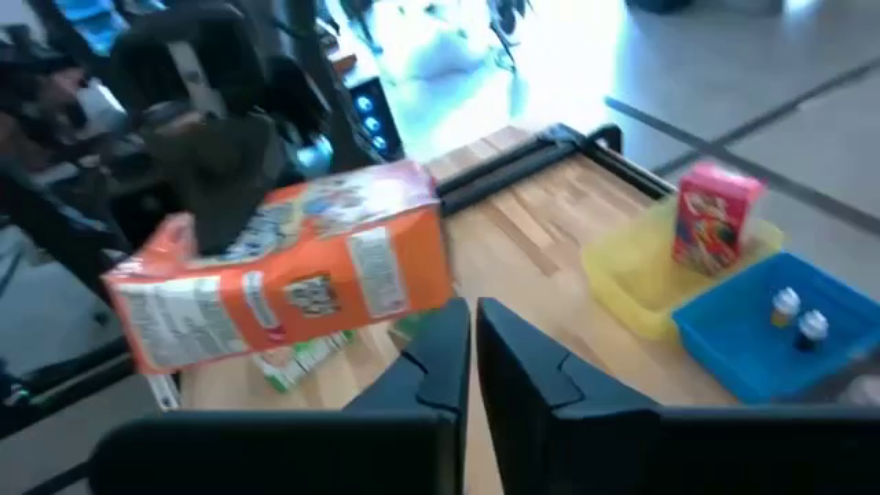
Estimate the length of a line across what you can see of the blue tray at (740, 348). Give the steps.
Real size ≈ 15.5 cm
Edge pixels: (705, 368), (850, 288)
Apparent size = √((850 - 705)² + (368 - 288)²) = 166 px
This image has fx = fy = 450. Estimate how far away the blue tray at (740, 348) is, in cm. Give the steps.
Depth = focal length · real size / apparent size = 450 · 15.5 / 166 = 42.0 cm
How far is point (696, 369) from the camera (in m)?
0.462
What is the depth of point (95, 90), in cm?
161.2
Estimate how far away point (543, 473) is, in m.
0.062
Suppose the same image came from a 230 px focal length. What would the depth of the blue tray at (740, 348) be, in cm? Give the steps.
Depth = focal length · real size / apparent size = 230 · 15.5 / 166 = 21.5 cm
